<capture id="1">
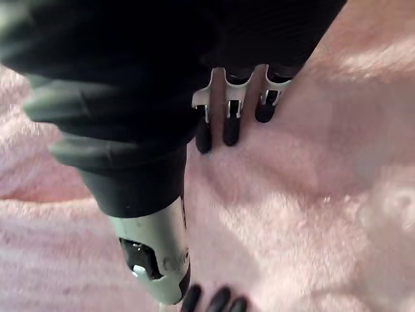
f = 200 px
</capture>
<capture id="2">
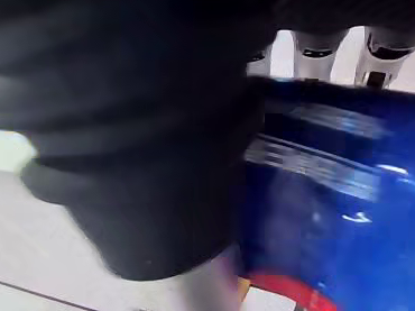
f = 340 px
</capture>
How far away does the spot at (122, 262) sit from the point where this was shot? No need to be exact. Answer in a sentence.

I'd say 72mm.

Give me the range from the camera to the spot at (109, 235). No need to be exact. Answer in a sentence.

I'd say 69mm.

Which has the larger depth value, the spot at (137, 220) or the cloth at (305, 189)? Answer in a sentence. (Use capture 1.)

The cloth at (305, 189), it's more distant.

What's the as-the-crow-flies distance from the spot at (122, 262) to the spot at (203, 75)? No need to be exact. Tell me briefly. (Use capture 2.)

Roughly 43mm in a straight line.

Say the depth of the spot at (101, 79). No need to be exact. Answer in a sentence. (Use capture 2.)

It's roughly 51mm from the lens.

